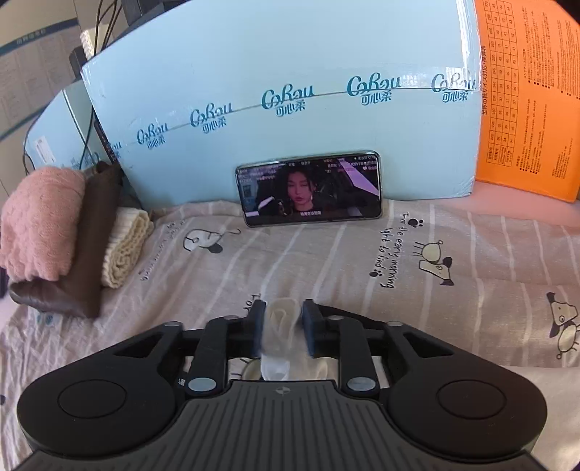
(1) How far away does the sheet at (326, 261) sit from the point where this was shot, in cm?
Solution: approx. 24 cm
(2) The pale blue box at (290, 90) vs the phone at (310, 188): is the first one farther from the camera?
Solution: no
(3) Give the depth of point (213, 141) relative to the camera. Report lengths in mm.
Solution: approx. 285 mm
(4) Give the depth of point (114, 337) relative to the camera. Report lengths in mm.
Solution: approx. 221 mm
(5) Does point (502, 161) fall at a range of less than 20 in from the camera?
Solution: yes
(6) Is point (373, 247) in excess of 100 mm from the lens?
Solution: yes
